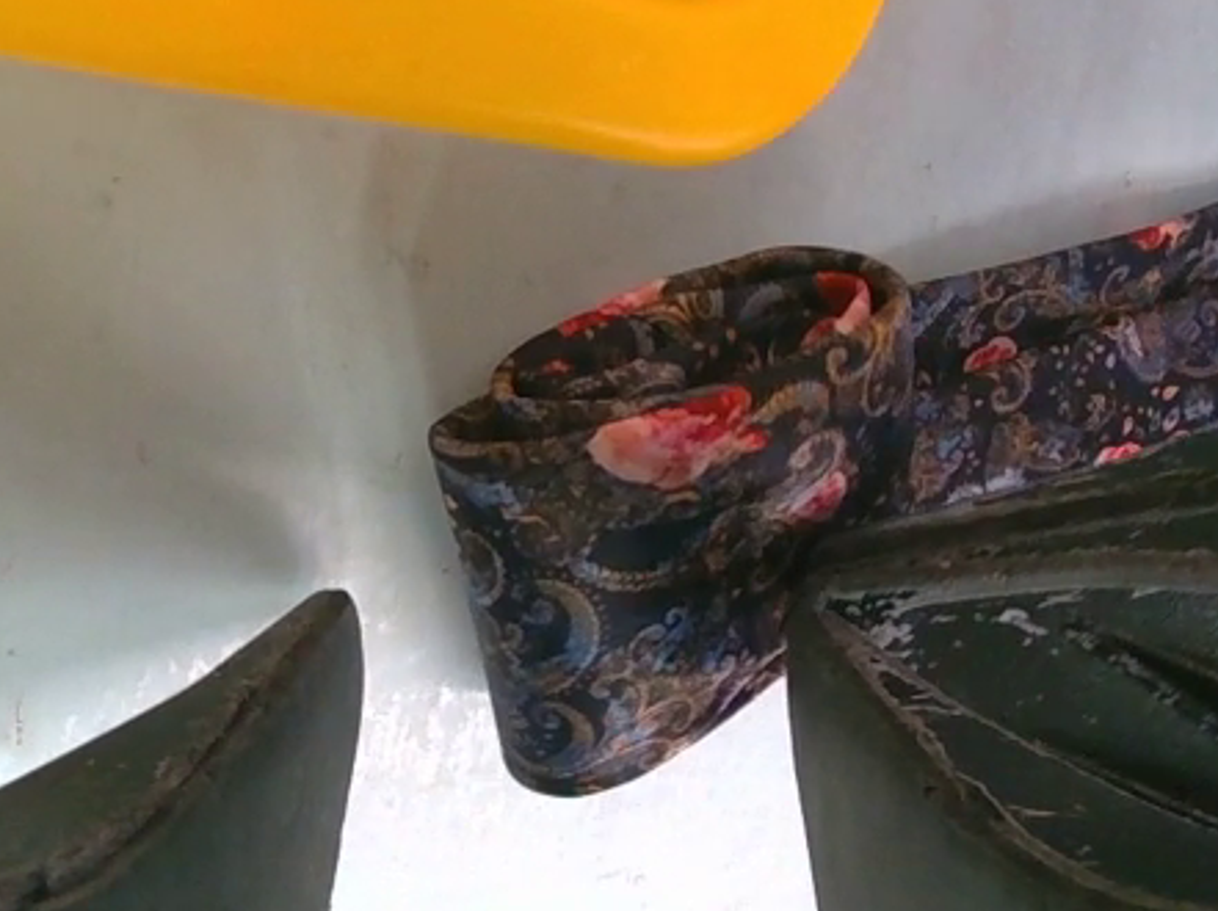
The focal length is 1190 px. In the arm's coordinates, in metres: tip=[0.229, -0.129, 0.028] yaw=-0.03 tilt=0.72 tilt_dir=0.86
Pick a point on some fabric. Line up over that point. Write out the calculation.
Fabric: at (791, 396)
Going straight down, the gripper lands at: (563, 634)
Gap right in the image ≈ 0.020 m
Gap up in the image ≈ 0.033 m
Image right, in the arm's axes = (cos(yaw), sin(yaw)) = (cos(-0.03), sin(-0.03)) = (1.000, -0.030)
Image up, in the arm's axes = (-sin(yaw), cos(yaw)) = (0.030, 1.000)
Move = gap right × image right + gap up × image up = 0.020 × (1.000, -0.030) + 0.033 × (0.030, 1.000) = (0.021, 0.032) m
Target = tip + move = (0.229, -0.129) + (0.021, 0.032) = (0.250, -0.097) m
Distance to move = √(0.021² + 0.032²) = 0.038 m
Lined up before moving (within 0.02 m)? 0.038 ≥ 0.02, so no
